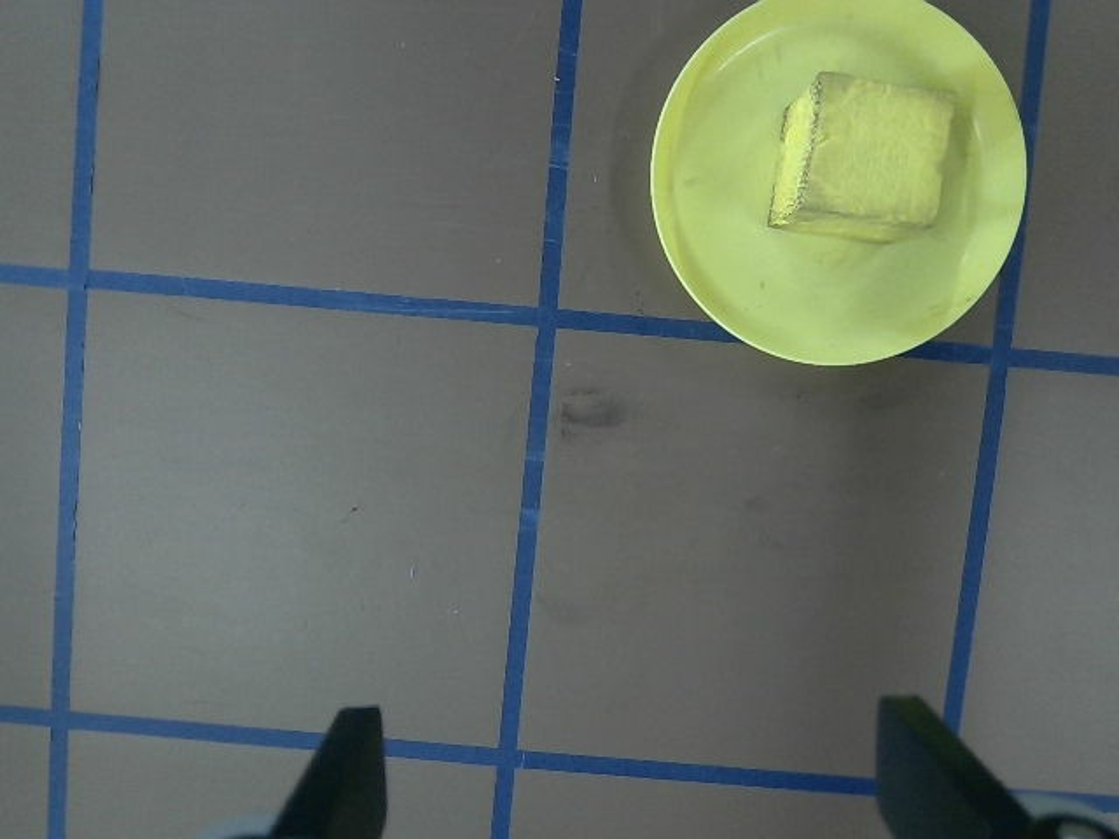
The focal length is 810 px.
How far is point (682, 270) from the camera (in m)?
0.402
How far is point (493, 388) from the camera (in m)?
0.422
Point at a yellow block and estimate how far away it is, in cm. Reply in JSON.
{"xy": [866, 158], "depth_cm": 35.2}
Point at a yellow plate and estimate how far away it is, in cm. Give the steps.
Location: (735, 229)
Edges: (651, 183), (1027, 183)
Size in pixels = 1027 - 651 = 376 px
Real size ≈ 18.5 cm
Depth = focal length * real size / size in pixels = 810 * 18.5 / 376 = 39.9 cm
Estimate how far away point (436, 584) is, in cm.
43.1
